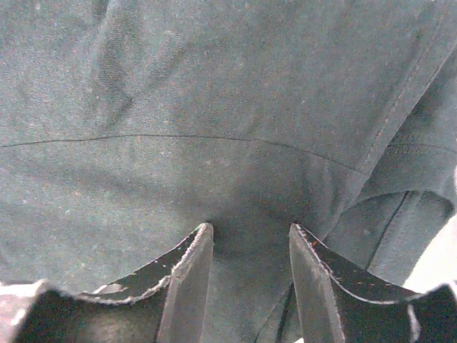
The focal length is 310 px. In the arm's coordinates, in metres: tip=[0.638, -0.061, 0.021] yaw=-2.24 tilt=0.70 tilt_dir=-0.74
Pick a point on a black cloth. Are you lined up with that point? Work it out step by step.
Black cloth: at (252, 116)
Going straight down, the gripper lands at: (250, 230)
Gap right in the image ≈ 0.000 m
Gap up in the image ≈ 0.053 m
Image right, in the arm's axes = (cos(yaw), sin(yaw)) = (cos(-2.24), sin(-2.24)) = (-0.620, -0.784)
Image up, in the arm's axes = (-sin(yaw), cos(yaw)) = (0.784, -0.620)
Move = gap right × image right + gap up × image up = 0.000 × (-0.620, -0.784) + 0.053 × (0.784, -0.620) = (0.042, -0.033) m
Target = tip + move = (0.638, -0.061) + (0.042, -0.033) = (0.680, -0.094) m
Length of the move = √(0.042² + (-0.033)²) = 0.053 m
Lined up (within 0.02 m)? 0.053 ≥ 0.02, so no
